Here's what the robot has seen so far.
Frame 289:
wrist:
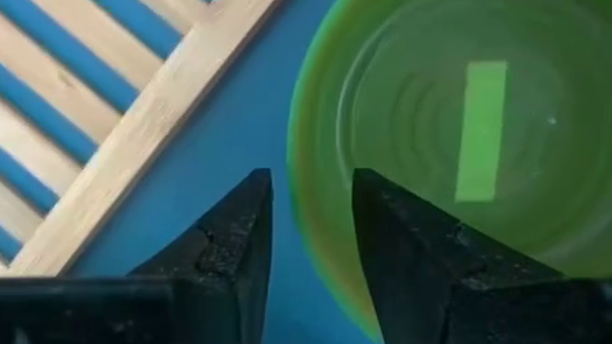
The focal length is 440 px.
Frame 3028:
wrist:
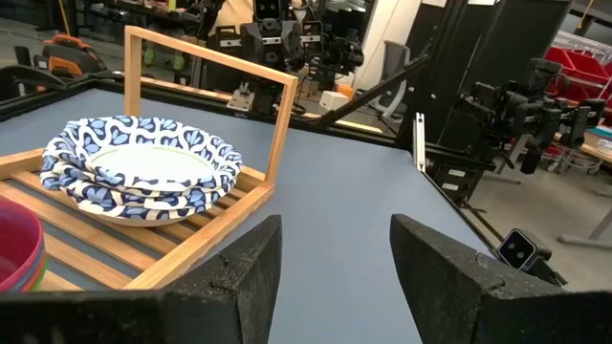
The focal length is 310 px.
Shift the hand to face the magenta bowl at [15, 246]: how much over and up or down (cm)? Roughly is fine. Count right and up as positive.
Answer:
[-21, -6]
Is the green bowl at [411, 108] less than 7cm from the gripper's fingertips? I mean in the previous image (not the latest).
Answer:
yep
